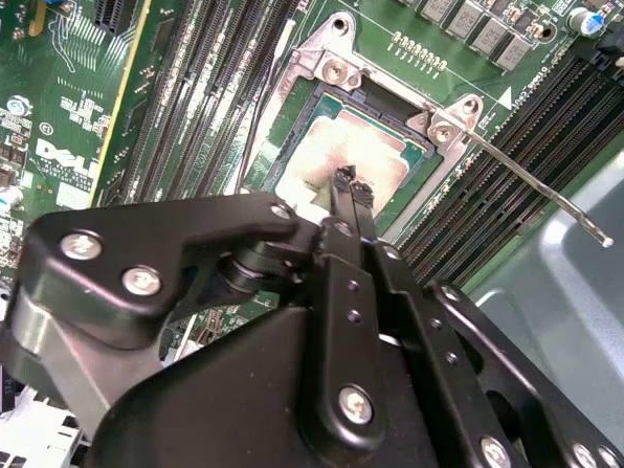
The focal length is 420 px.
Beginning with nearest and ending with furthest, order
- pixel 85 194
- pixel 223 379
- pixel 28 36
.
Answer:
pixel 223 379 < pixel 28 36 < pixel 85 194

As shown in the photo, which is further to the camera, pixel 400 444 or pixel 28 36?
pixel 28 36

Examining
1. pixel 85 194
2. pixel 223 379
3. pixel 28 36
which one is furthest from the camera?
pixel 85 194

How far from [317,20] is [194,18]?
4.1cm

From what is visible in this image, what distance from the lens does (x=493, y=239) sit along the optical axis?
184 mm

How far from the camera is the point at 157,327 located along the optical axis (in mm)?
69

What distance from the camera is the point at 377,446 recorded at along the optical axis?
0.061 meters

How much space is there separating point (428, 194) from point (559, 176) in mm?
52

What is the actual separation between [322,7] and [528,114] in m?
0.082

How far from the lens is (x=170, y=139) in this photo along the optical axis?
160 millimetres

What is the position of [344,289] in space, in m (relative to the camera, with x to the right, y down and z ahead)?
(0.007, 0.012, 0.091)

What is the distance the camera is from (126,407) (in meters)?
0.055

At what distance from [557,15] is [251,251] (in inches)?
4.96

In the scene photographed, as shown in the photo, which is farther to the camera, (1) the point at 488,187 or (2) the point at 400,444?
(1) the point at 488,187

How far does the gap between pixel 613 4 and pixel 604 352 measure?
0.114 metres

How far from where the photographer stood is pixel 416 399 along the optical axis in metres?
0.081

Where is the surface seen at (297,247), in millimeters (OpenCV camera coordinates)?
(-4, 4, 112)

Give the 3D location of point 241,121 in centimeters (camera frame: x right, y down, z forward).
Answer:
(-2.7, -4.2, 15.6)

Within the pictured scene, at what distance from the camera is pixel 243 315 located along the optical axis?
0.220 metres

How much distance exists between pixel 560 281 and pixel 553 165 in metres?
0.046

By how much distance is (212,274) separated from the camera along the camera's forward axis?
10.5 centimetres

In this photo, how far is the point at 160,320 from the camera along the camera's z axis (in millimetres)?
69

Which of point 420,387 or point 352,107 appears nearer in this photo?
point 420,387
